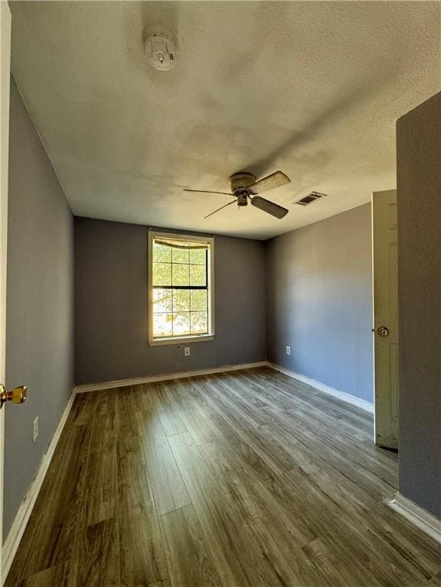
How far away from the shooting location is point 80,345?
3180 mm

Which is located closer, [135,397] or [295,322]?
[135,397]

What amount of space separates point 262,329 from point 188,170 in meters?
3.17

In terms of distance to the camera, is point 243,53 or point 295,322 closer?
point 243,53

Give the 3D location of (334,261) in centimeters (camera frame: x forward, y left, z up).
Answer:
(316, -151, 43)

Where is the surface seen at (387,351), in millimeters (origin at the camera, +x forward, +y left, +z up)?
(2020, -1414, -491)

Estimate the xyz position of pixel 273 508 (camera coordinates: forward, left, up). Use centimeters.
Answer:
(139, -31, -126)

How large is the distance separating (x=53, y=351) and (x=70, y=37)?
1.99 metres

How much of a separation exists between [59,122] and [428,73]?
6.78ft

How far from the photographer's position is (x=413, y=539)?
121 cm

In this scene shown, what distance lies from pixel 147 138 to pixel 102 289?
228 cm

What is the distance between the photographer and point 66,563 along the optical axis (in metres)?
1.10

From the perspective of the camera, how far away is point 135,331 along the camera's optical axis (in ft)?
11.4

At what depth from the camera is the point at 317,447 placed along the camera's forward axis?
1.95m

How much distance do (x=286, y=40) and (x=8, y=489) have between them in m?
2.39

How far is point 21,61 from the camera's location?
43.1 inches

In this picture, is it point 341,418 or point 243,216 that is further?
point 243,216

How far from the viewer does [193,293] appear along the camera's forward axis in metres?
3.97

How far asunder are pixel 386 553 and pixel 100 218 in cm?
397

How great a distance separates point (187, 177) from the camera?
215cm

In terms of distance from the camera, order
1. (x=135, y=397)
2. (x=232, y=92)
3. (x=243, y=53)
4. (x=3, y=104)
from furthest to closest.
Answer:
1. (x=135, y=397)
2. (x=232, y=92)
3. (x=243, y=53)
4. (x=3, y=104)

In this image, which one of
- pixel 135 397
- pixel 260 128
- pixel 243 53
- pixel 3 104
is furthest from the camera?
pixel 135 397

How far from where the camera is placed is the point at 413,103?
1371mm
